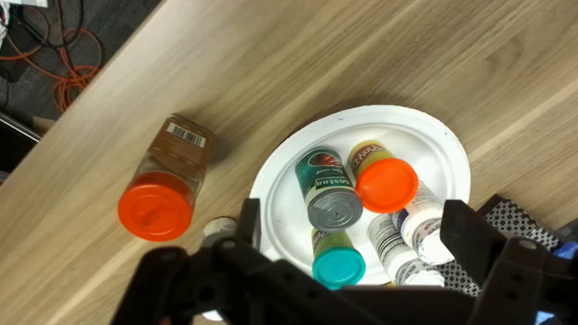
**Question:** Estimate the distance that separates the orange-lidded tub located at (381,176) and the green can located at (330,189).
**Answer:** about 4.4 centimetres

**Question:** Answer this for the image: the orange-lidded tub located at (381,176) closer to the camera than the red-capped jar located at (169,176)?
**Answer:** no

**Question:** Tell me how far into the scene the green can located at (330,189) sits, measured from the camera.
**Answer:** about 26.2 centimetres

